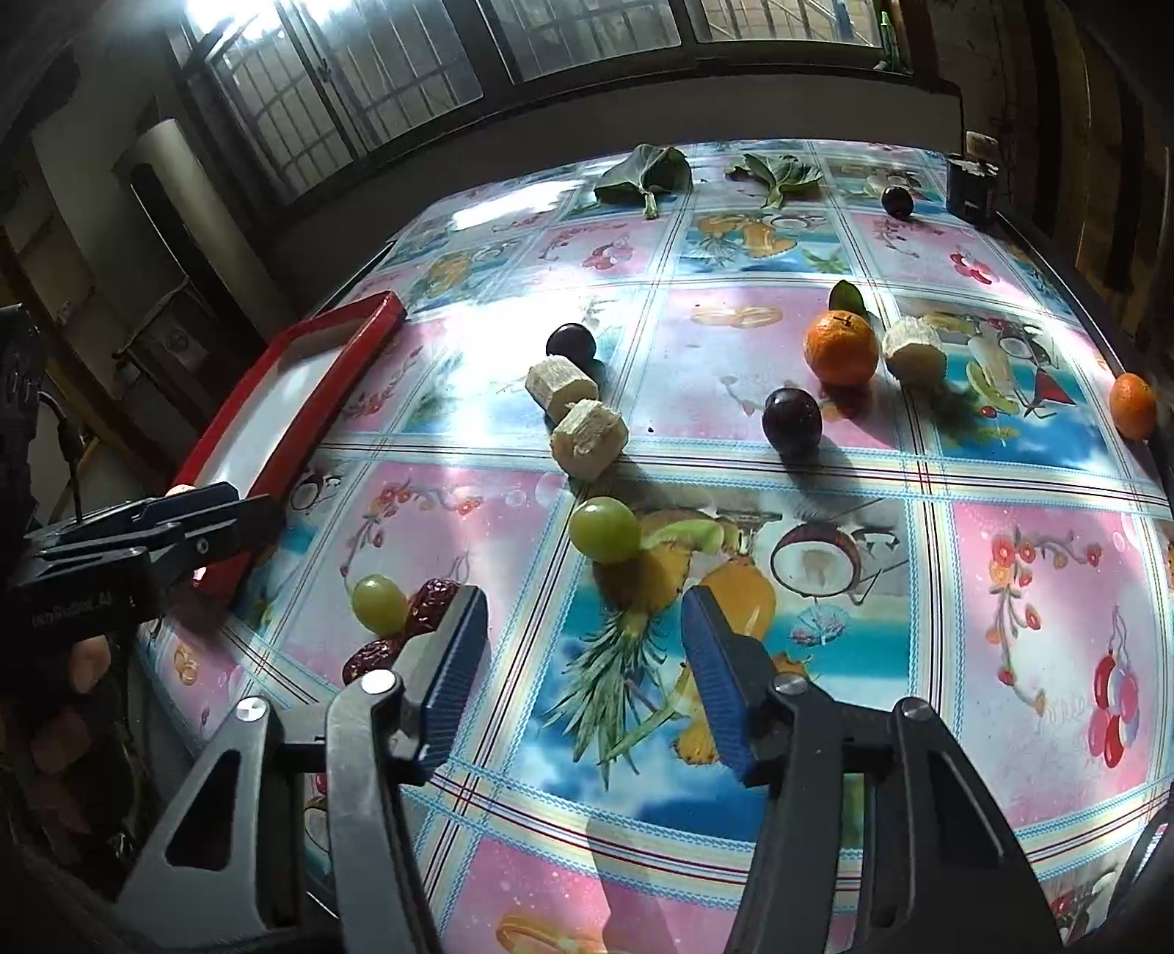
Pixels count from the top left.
<question>Measure the width of the green grape at pixel (605, 531) from the image. [cm] Format: JSON</question>
<answer>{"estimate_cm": 2.5}</answer>
<question>Let me know the depth of the small orange at pixel (841, 349). [cm] Format: JSON</question>
<answer>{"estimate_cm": 16.7}</answer>
<question>I want to know how far the small orange at pixel (841, 349) is from the green grape at pixel (605, 531). [cm] Format: JSON</question>
<answer>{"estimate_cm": 12.9}</answer>
